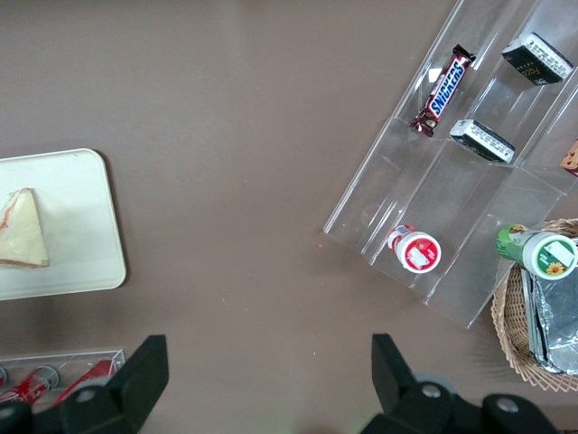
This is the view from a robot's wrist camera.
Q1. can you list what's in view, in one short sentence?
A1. there's a sandwich on a white plate, a clear tray with a chocolate bar, small dark boxes and a red and white tub, a green and white container, a wicker basket with a silvery packet, some red cans and black gripper fingers.

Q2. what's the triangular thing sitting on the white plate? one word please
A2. sandwich

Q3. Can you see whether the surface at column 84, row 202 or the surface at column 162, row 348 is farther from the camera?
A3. The surface at column 84, row 202.

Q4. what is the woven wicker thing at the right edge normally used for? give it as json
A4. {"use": "holding or carrying items"}

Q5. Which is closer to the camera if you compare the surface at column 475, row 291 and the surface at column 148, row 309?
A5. The surface at column 475, row 291.

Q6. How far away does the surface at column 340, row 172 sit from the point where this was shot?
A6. 60.7 centimetres.

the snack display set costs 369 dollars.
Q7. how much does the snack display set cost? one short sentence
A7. it costs 369 dollars.

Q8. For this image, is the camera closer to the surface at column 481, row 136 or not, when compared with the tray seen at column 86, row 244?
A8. Yes.

